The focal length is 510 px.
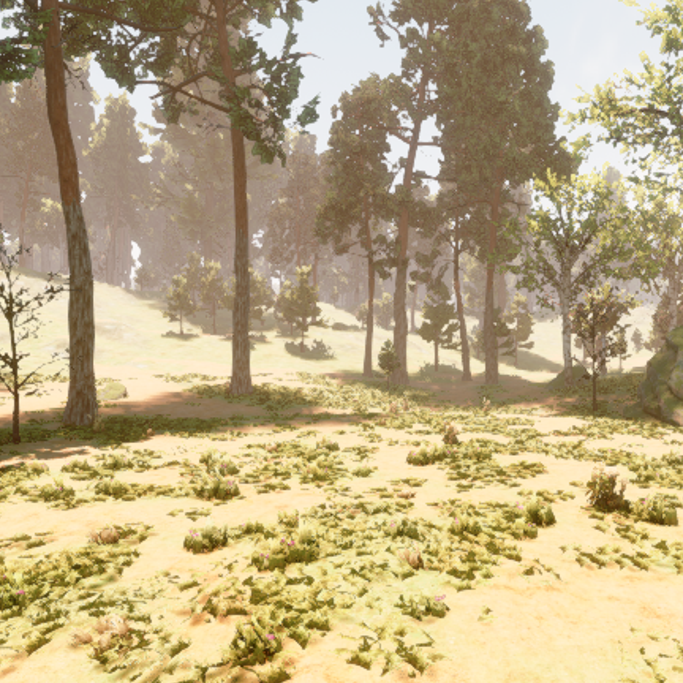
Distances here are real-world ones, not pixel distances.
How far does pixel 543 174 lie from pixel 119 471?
34644 millimetres

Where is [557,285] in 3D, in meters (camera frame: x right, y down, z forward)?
(14.69, -3.69, 33.53)

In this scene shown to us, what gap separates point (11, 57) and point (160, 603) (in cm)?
2064

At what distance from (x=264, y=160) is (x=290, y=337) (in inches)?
1284

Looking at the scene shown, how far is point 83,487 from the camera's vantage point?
35.1ft

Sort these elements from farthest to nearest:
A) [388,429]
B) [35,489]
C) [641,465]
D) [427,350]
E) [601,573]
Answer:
1. [427,350]
2. [388,429]
3. [641,465]
4. [35,489]
5. [601,573]

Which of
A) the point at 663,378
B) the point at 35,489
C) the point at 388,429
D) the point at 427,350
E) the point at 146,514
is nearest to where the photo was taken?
the point at 146,514

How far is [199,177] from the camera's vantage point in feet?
255

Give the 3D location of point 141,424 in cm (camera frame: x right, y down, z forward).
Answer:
(-790, 341, 2072)

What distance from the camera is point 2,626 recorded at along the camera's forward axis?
5276mm

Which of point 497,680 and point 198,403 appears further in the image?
point 198,403

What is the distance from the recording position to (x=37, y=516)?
886 centimetres

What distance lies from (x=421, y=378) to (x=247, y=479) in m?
36.2

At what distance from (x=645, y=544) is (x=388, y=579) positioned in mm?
4141

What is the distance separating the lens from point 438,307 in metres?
48.0

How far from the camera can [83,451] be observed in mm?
14611

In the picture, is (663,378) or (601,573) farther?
(663,378)

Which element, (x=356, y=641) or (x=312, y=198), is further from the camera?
(x=312, y=198)

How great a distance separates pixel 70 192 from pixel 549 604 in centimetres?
2277

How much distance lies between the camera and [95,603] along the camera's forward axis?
18.5ft

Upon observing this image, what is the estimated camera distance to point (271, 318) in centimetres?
7874

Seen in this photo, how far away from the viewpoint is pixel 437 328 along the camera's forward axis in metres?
48.7

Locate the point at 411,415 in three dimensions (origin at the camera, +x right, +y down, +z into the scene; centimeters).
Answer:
(334, 348, 2311)
